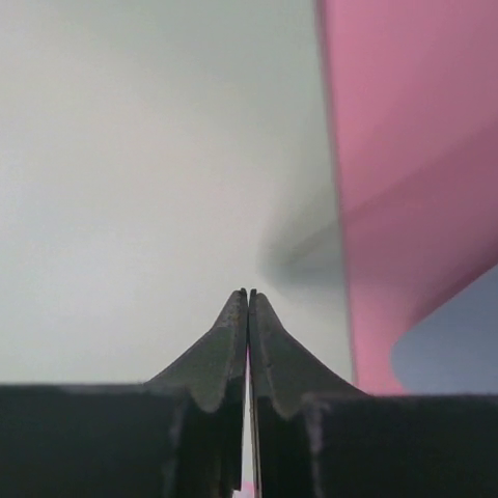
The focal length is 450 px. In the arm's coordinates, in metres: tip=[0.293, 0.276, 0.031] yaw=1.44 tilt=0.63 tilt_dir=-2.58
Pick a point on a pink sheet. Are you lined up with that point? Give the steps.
Pink sheet: at (495, 119)
Spot straight below the gripper: (269, 276)
Gap right in the image ~ 0.064 m
Gap up in the image ~ 0.060 m
Image right, in the arm's axes = (cos(yaw), sin(yaw)) = (cos(1.44), sin(1.44)) = (0.130, 0.991)
Image up, in the arm's axes = (-sin(yaw), cos(yaw)) = (-0.991, 0.130)
Move = gap right * image right + gap up * image up = 0.064 * (0.130, 0.991) + 0.060 * (-0.991, 0.130) = (-0.051, 0.071) m
New position = tip + move = (0.293, 0.276) + (-0.051, 0.071) = (0.242, 0.347) m
Distance to move = sqrt((-0.051)**2 + 0.071**2) = 0.087 m
Lined up (within 0.02 m)? 0.087 >= 0.02, so no
